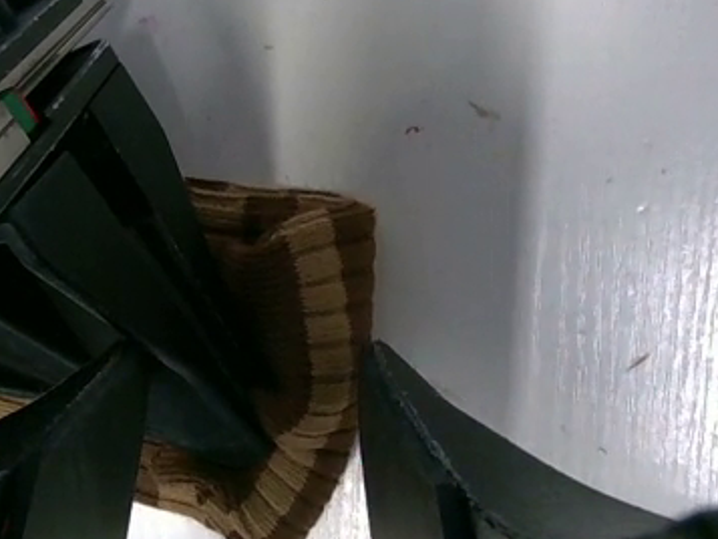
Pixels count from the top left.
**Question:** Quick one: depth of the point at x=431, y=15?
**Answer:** about 16.1cm

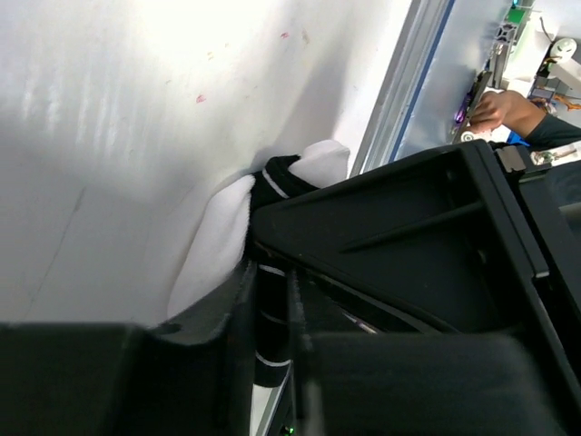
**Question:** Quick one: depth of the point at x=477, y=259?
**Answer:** about 11.9cm

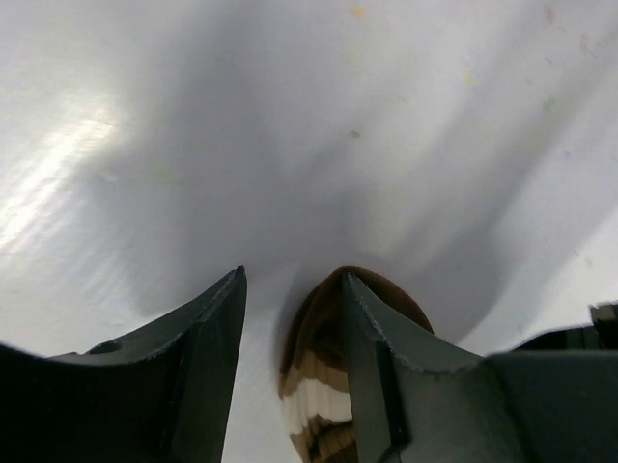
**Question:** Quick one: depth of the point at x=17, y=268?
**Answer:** about 12.4cm

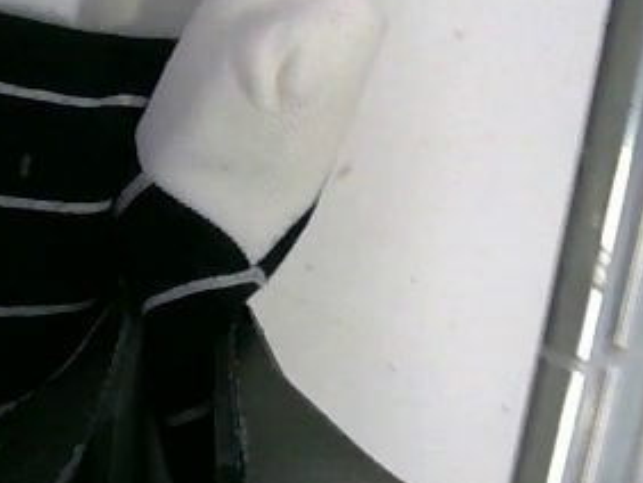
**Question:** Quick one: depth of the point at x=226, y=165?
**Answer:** about 12.5cm

